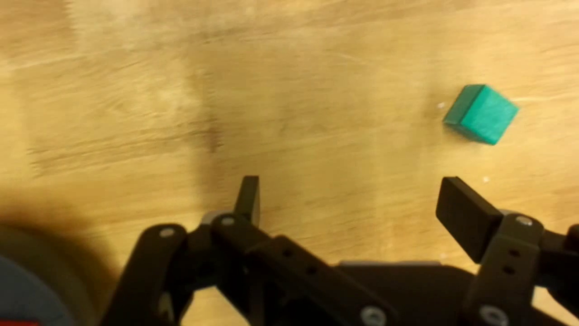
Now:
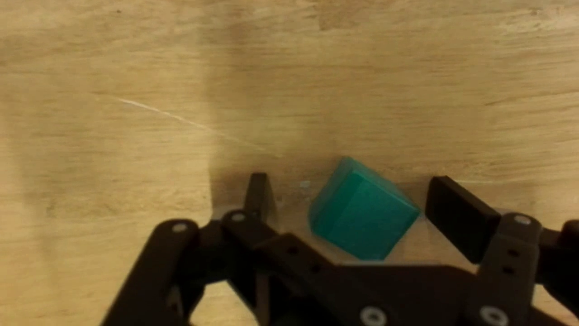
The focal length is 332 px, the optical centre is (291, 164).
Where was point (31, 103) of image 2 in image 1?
[284, 57]
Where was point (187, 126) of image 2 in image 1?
[376, 70]
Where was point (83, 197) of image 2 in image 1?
[306, 120]
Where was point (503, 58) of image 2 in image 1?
[553, 25]
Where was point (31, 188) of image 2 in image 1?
[274, 115]
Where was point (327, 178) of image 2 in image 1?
[456, 101]
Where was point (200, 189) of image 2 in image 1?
[380, 111]
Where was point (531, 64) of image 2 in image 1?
[568, 28]
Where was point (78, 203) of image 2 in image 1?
[303, 125]
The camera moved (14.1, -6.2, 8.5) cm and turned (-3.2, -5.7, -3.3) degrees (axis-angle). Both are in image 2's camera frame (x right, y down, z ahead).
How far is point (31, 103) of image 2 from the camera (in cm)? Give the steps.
Same point in image 1: (284, 57)
Lens distortion: small
With the camera's turn undone = (284, 57) rotated by (3.2, 5.7, 3.3) degrees = (324, 36)
Disparity in x = 324 − 31 = 293 px
Pixels from centre = 324 − 291 = 33 px
Depth = (focal length × move right − pixels from centre × move ahead) ÷ disparity = (332 × 14.1 − 33 × 8.5) ÷ 293 = (4681.2 − 280.5) ÷ 293 = 4400.7 ÷ 293 = 15.0 cm
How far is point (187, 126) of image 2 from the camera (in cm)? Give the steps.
Same point in image 1: (376, 70)
Lens distortion: small
With the camera's turn undone = (376, 70) rotated by (3.2, 5.7, 3.3) degrees = (420, 53)
Disparity in x = 420 − 187 = 233 px
Pixels from centre = 420 − 291 = 129 px
Depth = (focal length × move right − pixels from centre × move ahead) ÷ disparity = (332 × 14.1 − 129 × 8.5) ÷ 233 = (4681.2 − 1096.5) ÷ 233 = 3584.7 ÷ 233 = 15.4 cm
